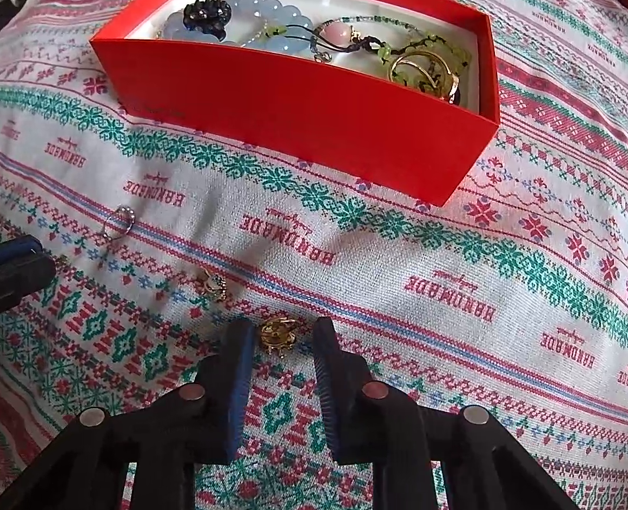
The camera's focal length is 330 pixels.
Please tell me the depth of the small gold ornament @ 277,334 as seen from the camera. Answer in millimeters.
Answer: 122
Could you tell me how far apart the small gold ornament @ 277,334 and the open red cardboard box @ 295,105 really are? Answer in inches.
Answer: 3.5
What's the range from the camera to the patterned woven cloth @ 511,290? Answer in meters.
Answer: 0.121
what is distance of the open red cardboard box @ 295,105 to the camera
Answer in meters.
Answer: 0.119
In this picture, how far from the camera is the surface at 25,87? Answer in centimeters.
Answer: 14.5
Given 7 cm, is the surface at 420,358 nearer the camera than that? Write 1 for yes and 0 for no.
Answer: 0
